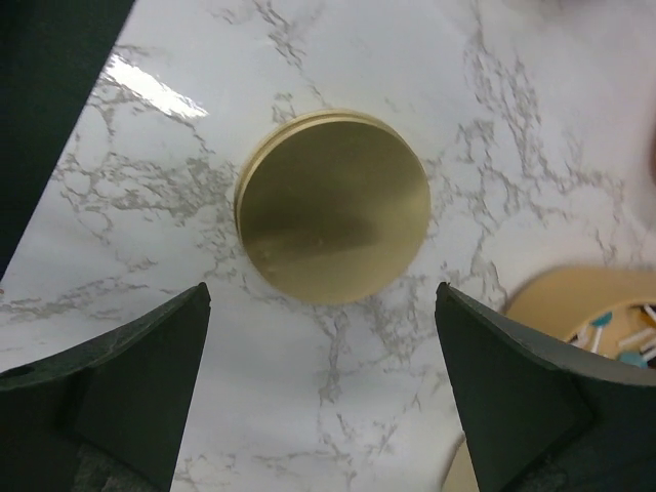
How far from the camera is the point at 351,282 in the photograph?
0.598 ft

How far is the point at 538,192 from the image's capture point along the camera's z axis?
195 mm

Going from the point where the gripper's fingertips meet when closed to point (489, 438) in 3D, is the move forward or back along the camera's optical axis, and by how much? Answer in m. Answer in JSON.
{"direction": "back", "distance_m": 0.046}

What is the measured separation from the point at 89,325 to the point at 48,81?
101mm

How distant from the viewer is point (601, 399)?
0.061 meters

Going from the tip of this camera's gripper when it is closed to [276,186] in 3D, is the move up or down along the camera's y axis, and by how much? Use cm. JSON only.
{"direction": "up", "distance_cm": 4.5}

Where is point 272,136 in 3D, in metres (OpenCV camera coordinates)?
(-0.021, -0.044, 0.158)

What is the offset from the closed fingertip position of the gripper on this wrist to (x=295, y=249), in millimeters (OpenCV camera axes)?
(-11, -20, 21)

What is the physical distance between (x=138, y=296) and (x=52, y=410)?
0.387 ft

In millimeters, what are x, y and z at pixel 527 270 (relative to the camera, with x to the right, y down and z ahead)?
(107, 12, 213)

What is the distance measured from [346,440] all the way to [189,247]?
150mm

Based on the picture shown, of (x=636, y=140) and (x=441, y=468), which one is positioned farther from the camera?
(x=441, y=468)

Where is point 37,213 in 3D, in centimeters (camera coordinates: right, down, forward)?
(-11.3, -1.3, 15.5)

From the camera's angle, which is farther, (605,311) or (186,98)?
(605,311)

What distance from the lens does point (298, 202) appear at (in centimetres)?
16.2

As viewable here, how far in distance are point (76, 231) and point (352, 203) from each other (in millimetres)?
113

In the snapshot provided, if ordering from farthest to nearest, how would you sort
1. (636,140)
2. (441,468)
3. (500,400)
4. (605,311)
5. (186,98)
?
1. (441,468)
2. (636,140)
3. (605,311)
4. (186,98)
5. (500,400)

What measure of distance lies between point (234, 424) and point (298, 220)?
0.410ft

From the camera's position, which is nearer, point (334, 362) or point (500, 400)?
point (500, 400)

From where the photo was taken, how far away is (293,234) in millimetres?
167

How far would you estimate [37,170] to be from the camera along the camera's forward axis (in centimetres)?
15.1

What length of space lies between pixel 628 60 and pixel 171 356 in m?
0.222

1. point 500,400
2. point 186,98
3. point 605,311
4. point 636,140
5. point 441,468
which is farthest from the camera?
point 441,468

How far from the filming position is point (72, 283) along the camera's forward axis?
0.554 ft

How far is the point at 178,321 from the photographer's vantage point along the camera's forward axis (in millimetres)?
120

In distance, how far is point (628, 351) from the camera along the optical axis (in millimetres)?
243

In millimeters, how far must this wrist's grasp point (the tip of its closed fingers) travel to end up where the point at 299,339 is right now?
60
